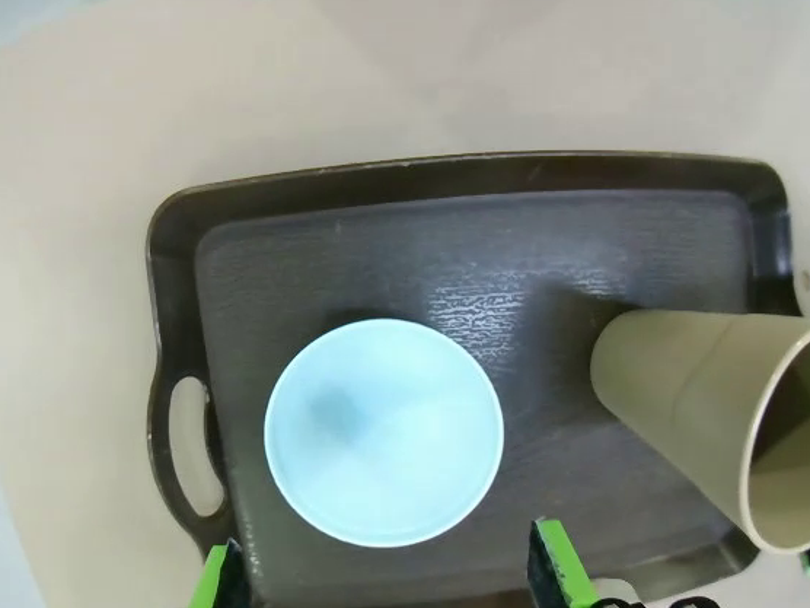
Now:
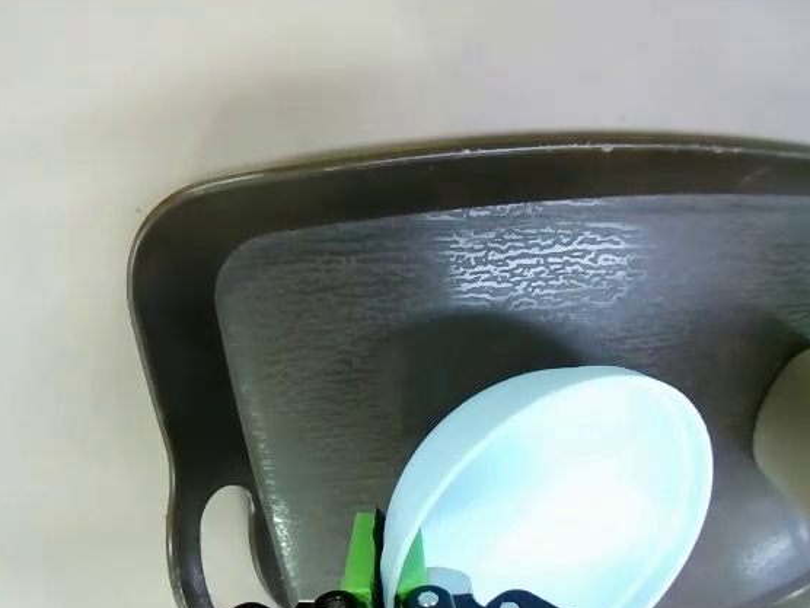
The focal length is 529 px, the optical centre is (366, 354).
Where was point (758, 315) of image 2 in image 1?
[565, 281]
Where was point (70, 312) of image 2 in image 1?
[111, 267]
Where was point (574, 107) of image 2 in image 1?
[410, 148]
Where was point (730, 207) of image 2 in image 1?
[529, 204]
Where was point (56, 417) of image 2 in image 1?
[90, 336]
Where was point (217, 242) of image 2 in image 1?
[199, 225]
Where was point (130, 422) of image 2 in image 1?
[138, 339]
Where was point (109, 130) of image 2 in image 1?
[145, 162]
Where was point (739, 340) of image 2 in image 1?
[549, 298]
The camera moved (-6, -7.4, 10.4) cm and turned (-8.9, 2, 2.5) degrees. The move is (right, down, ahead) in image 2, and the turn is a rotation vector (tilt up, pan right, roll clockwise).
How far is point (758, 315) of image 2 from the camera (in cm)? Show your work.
Same point in image 1: (565, 281)
Lens distortion: too large to triangulate
Estimated depth ≈ 17.4 cm
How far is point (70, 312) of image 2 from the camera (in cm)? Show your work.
Same point in image 1: (111, 267)
Lens distortion: too large to triangulate
Estimated depth ≈ 17.1 cm
